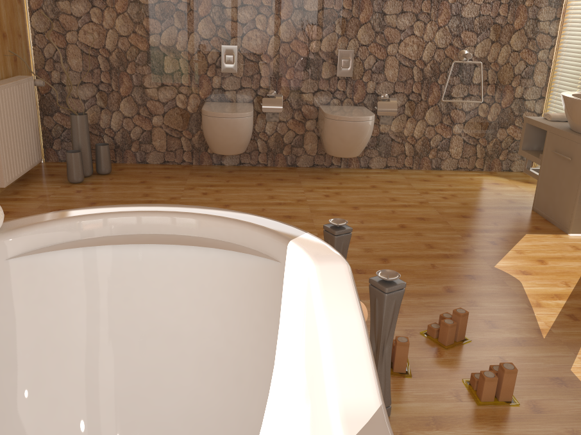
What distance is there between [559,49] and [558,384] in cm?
332

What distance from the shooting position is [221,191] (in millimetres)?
3922

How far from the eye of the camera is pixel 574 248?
3.18 meters

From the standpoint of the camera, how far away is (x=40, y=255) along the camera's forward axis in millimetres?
1296

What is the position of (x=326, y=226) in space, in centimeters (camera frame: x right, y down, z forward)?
(13, 3, 202)

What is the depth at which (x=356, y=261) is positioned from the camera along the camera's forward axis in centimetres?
288

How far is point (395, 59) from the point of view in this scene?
436 cm

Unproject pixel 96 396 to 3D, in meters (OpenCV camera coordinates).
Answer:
(-0.48, 0.44, 1.41)

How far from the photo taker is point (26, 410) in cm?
130

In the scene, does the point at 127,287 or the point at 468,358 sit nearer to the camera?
the point at 127,287

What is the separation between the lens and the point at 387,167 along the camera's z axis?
4654 mm

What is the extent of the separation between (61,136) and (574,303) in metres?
3.69

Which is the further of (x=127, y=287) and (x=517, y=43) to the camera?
(x=517, y=43)

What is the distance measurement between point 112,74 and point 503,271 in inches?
122

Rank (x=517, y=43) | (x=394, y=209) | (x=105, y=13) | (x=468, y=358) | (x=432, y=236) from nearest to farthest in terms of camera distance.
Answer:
(x=468, y=358)
(x=432, y=236)
(x=394, y=209)
(x=105, y=13)
(x=517, y=43)

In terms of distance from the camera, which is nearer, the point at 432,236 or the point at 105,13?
the point at 432,236

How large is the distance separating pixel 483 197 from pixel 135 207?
314 centimetres

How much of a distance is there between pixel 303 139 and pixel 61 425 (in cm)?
342

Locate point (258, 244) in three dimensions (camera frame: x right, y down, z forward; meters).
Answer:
(-0.08, 0.06, 1.33)

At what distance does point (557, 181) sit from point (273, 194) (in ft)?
5.92

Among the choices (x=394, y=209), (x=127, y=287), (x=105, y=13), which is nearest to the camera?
(x=127, y=287)

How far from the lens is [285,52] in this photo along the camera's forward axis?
14.1 ft

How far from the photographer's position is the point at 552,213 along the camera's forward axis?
3.56 metres
